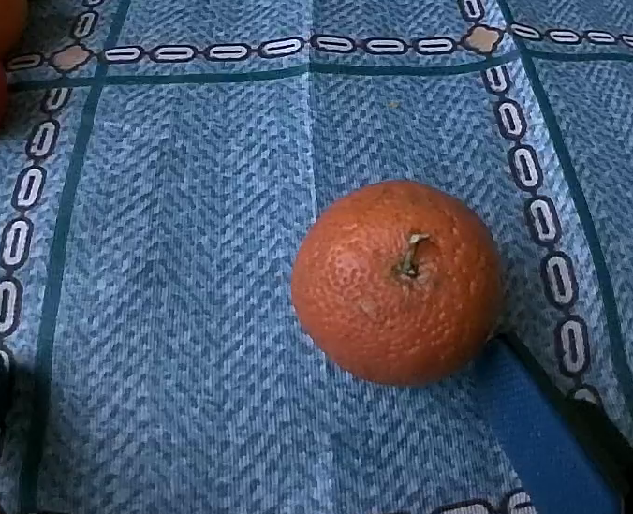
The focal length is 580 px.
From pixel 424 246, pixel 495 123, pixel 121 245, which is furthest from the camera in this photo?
pixel 495 123

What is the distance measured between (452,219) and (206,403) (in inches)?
2.29

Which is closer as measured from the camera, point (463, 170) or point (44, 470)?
point (44, 470)

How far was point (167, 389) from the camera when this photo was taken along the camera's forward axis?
0.110 m

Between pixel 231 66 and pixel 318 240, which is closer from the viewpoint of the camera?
pixel 318 240

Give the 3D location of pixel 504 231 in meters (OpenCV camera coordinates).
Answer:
(0.046, -0.005, 0.134)

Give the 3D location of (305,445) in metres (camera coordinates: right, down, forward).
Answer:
(-0.001, 0.036, 0.107)

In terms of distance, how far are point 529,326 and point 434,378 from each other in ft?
0.117

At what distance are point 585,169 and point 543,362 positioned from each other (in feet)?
0.184

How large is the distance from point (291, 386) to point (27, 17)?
131 millimetres

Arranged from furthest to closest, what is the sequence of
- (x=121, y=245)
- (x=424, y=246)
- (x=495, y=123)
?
(x=495, y=123)
(x=121, y=245)
(x=424, y=246)

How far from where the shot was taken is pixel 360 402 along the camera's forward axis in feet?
0.367

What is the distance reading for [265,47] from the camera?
0.159 m

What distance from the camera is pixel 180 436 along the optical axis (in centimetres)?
10.6

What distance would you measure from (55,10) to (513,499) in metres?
0.189

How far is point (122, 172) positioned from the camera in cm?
13.3

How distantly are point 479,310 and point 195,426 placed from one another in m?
0.057

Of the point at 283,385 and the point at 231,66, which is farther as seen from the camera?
the point at 231,66

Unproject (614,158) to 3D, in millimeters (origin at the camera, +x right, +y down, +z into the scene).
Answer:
(84, -24, 143)

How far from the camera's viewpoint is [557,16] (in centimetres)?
17.4

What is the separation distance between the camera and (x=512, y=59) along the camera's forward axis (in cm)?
16.0

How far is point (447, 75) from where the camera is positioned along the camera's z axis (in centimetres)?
15.9

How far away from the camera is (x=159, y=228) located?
0.127 m
